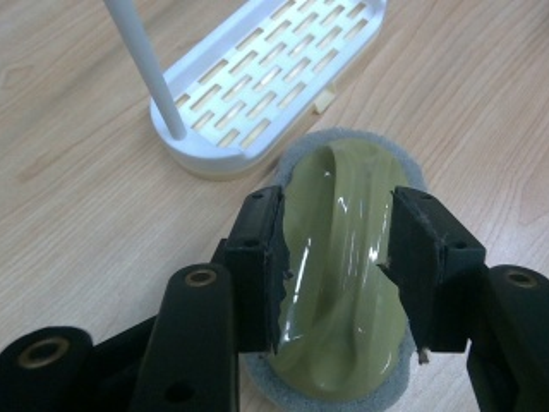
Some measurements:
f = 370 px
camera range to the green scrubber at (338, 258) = 14.6cm
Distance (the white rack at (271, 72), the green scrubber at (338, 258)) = 12.6cm
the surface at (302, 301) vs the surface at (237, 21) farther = the surface at (237, 21)
